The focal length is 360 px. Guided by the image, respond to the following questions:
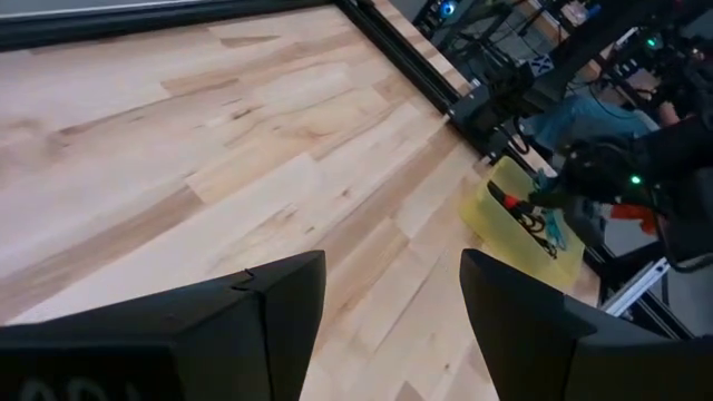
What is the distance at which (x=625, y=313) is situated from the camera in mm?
671

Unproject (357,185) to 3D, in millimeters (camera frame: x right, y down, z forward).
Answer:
(-4, -25, 481)

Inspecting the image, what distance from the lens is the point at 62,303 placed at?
26.5 centimetres

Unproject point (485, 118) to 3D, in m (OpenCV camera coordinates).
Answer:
(0.228, -0.156, 0.656)

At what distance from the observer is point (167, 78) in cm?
41.4

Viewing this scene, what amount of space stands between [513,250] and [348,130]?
0.989ft

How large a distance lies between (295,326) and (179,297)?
0.03 meters

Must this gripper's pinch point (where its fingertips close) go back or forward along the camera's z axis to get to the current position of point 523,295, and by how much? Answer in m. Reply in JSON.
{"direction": "back", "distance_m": 0.036}

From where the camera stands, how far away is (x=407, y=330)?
1.327 ft

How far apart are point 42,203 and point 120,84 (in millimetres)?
156

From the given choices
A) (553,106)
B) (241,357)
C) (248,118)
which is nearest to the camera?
(241,357)

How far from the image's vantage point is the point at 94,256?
0.950 feet

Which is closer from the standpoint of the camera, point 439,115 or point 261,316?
point 261,316

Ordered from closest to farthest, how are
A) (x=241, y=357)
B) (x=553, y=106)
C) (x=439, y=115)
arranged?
(x=241, y=357) → (x=553, y=106) → (x=439, y=115)

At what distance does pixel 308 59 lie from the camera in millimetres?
565

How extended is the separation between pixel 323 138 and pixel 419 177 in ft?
0.53

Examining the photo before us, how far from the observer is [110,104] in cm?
36.3

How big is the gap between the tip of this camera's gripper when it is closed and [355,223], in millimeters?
337

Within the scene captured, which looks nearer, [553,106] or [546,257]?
[546,257]

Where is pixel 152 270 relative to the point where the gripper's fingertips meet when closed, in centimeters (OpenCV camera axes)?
(-18.8, 3.8, 19.7)

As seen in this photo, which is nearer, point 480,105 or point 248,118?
point 248,118

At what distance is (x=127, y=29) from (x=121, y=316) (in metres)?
0.49

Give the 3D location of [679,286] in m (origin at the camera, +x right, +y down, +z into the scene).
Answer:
(2.610, 0.678, 2.917)

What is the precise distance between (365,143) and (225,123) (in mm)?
200

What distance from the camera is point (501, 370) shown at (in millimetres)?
81

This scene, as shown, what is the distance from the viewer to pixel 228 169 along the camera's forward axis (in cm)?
39.5

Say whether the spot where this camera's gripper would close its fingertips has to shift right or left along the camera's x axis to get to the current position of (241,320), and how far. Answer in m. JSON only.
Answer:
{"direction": "left", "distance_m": 0.030}
